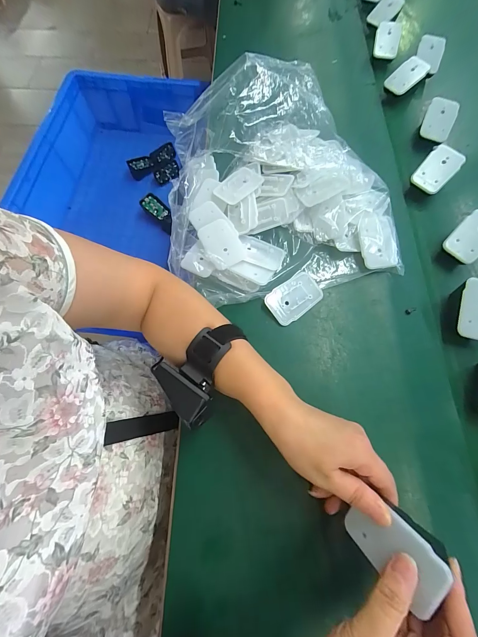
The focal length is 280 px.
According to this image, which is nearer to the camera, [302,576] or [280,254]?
[302,576]

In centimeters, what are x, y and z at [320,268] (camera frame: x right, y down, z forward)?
(10.8, -6.7, 36.2)

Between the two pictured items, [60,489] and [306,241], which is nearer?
[60,489]

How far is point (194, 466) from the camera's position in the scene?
0.30 meters

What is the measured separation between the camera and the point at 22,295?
171 mm

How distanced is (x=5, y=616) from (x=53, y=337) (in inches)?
6.43

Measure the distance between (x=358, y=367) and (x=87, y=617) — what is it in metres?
0.39

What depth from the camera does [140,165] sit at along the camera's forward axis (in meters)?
0.69

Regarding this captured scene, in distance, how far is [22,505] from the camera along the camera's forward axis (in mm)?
197

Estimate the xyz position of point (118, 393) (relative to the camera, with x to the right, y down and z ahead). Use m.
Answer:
(-0.149, 0.092, 0.360)

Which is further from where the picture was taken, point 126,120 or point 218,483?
point 126,120

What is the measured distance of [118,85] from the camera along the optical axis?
62.8cm

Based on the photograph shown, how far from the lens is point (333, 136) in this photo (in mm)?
396

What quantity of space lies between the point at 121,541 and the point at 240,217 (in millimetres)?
391

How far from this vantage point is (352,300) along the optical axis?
0.34 m

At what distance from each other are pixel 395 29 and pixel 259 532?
0.77m

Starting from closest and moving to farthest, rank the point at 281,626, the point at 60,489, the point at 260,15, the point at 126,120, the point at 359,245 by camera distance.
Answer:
the point at 60,489 < the point at 281,626 < the point at 359,245 < the point at 260,15 < the point at 126,120

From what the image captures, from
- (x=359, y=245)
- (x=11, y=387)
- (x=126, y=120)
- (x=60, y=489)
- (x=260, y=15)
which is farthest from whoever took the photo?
(x=126, y=120)

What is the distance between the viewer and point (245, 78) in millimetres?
337

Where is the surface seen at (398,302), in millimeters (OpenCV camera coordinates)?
(197, -21, 339)

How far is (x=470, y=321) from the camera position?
31.2 centimetres

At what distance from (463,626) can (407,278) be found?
30.4cm

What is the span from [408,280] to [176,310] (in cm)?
28.9
